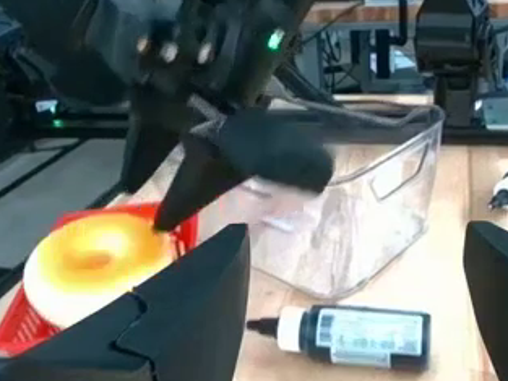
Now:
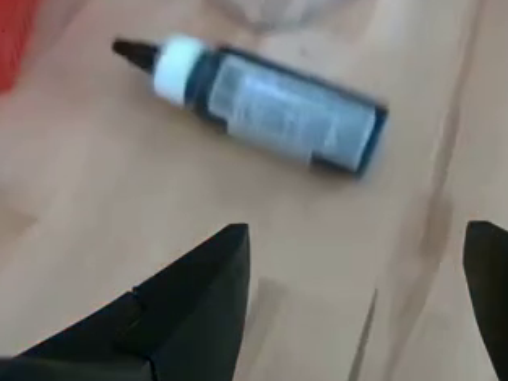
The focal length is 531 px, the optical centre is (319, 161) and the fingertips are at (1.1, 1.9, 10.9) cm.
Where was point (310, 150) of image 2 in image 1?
[387, 352]
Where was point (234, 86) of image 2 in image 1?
[329, 325]
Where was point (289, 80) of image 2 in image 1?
[362, 313]
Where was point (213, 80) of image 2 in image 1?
[315, 326]
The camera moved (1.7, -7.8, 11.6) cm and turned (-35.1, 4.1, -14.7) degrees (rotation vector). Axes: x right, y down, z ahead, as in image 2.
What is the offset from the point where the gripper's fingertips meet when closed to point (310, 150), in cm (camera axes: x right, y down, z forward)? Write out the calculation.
Same point in image 1: (387, 352)
Lens distortion: small
Corrected for the turn = (387, 352) rotated by (35.1, -4.1, 14.7) degrees = (339, 25)
Parallax in y = 25 - 150 = -125 px
Pixels from centre = 25 - 161 = -136 px
Depth = (focal length * move down - pixels from centre * move ahead) / parallax = (531 * (-7.8) - (-136) * 11.6) / (-125) = (-4141.8 - (-1577.6)) / (-125) = -2564.2 / (-125) = 20.5 cm
Right of the camera = (x - centre x) * depth / focal length = (310 - 319) * 20.5 / 531 = -0.3 cm
Down from the camera = (y - centre y) * depth / focal length = (150 - 161) * 20.5 / 531 = -0.4 cm
Offset = (right, down, depth) - fingertips = (-0.3, -0.4, 20.5) - (1.1, 1.9, 10.9) = (-1.4, -2.3, 9.6) cm
Would closing now pinch that exact spot? no
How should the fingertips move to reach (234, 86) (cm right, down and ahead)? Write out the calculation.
Same point in image 1: (329, 325)
Lens distortion: small
Corrected for the turn = (329, 325) rotated by (35.1, -4.1, 14.7) degrees = (291, -15)
Parallax in y = -15 - 86 = -101 px
Pixels from centre = -15 - 161 = -176 px
Depth = (focal length * move down - pixels from centre * move ahead) / parallax = (531 * (-7.8) - (-176) * 11.6) / (-101) = (-4141.8 - (-2041.6)) / (-101) = -2100.2 / (-101) = 20.8 cm
Right of the camera = (x - centre x) * depth / focal length = (234 - 319) * 20.8 / 531 = -3.3 cm
Down from the camera = (y - centre y) * depth / focal length = (86 - 161) * 20.8 / 531 = -2.9 cm
Offset = (right, down, depth) - fingertips = (-3.3, -2.9, 20.8) - (1.1, 1.9, 10.9) = (-4.4, -4.8, 9.9) cm
Would closing now pinch that exact spot? no
